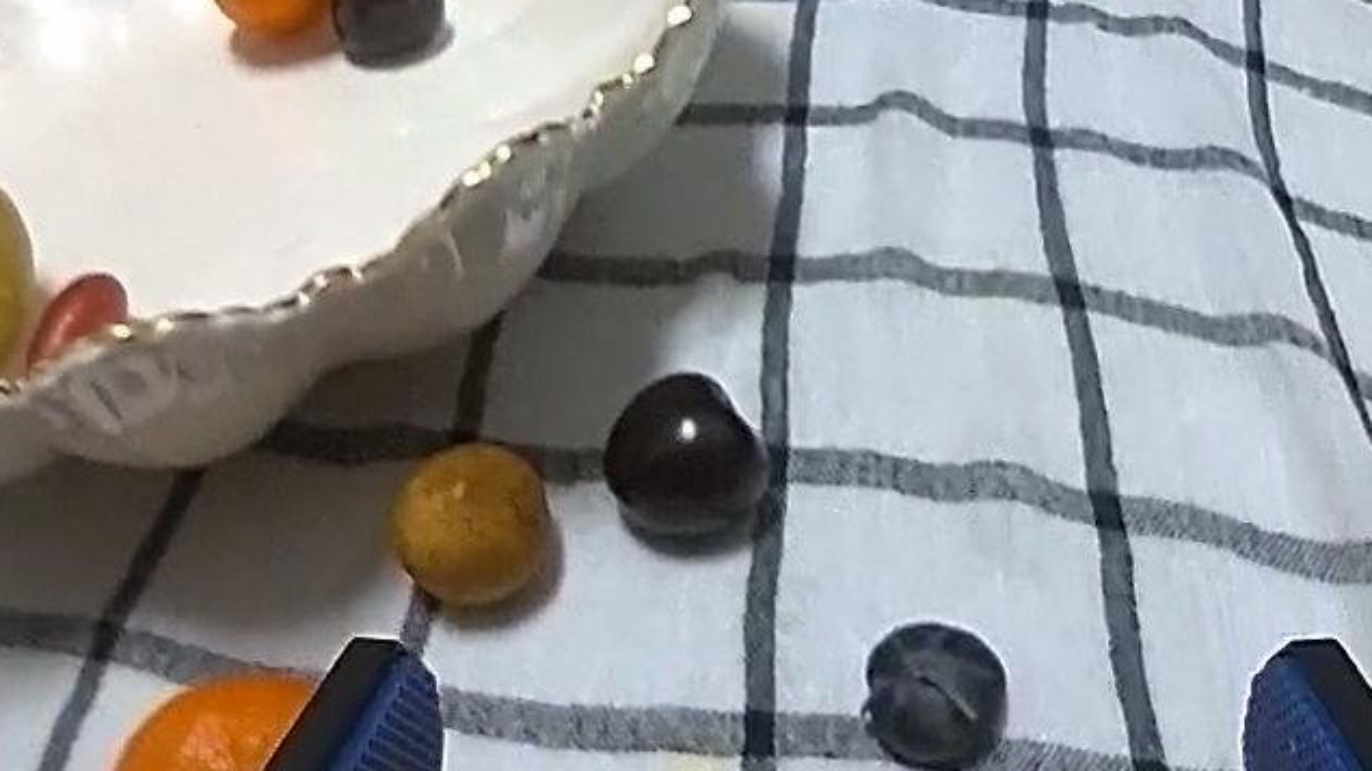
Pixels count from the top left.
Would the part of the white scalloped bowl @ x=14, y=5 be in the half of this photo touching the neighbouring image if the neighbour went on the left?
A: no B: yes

B

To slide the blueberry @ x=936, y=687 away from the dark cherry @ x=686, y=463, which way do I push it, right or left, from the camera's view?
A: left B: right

B

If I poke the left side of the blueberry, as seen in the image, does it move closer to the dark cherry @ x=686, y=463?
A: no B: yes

A

